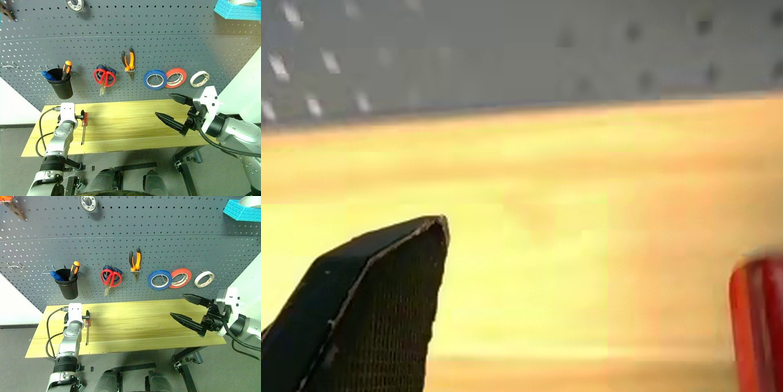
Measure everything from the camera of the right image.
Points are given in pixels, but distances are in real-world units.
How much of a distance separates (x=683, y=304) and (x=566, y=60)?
4.33 inches

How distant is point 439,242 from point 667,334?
122 millimetres

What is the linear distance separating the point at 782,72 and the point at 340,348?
0.215m

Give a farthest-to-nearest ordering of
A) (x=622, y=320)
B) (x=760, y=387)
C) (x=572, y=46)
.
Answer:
(x=572, y=46), (x=622, y=320), (x=760, y=387)

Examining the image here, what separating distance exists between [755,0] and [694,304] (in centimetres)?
10.8

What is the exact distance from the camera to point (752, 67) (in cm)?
24.0

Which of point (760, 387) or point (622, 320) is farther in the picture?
point (622, 320)

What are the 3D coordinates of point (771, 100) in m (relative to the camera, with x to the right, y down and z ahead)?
(0.093, -0.036, 0.232)

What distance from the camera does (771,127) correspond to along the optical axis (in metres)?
0.226

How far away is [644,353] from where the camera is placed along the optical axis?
201mm

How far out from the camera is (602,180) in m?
0.240

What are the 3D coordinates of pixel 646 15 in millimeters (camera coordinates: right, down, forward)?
(45, -66, 231)

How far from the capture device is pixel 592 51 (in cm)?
25.1

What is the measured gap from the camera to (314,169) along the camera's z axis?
29.8cm

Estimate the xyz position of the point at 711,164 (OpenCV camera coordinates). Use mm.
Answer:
(68, -11, 227)

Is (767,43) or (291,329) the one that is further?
(767,43)

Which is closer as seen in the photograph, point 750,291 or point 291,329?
point 291,329

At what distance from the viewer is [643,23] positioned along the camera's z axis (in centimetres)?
23.4

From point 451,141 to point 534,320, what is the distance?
9.3cm

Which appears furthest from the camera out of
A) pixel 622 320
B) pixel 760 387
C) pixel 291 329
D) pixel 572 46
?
pixel 572 46

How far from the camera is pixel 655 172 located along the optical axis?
0.234m

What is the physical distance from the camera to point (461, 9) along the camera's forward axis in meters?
0.248

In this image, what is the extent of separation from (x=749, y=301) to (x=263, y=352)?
6.08 inches
